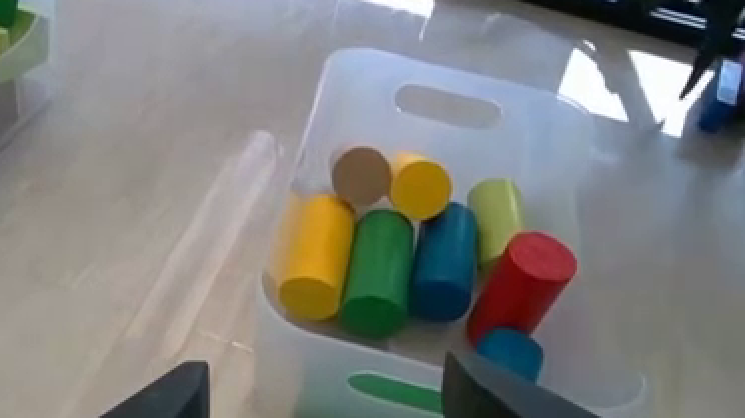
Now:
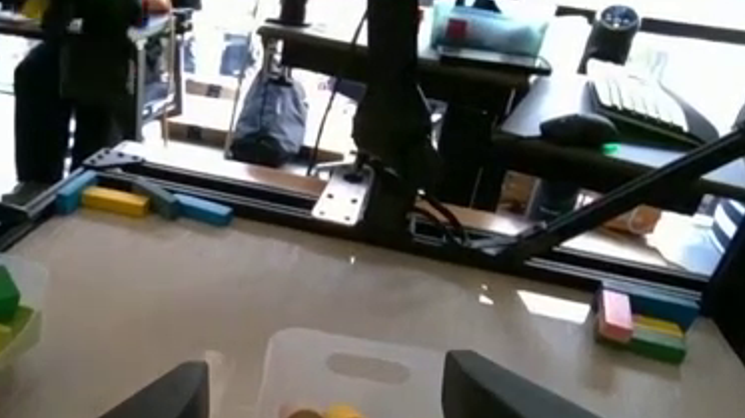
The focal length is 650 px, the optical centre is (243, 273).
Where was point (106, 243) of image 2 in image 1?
out of view
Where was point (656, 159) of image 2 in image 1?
out of view
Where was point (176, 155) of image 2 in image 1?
out of view
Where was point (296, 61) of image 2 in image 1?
out of view
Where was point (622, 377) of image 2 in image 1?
out of view
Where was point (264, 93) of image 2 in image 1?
out of view
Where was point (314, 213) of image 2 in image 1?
out of view
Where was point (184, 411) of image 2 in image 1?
on the gripper
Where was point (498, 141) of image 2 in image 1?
out of view
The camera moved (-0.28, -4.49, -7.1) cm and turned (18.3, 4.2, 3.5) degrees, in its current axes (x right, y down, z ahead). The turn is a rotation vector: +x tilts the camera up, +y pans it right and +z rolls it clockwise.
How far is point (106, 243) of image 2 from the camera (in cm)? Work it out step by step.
Match in image 1: out of view, so can't triangulate
Depth by eye ≈ 68.3 cm
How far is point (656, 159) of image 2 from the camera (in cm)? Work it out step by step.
Match in image 1: out of view, so can't triangulate
Depth by eye ≈ 92.5 cm
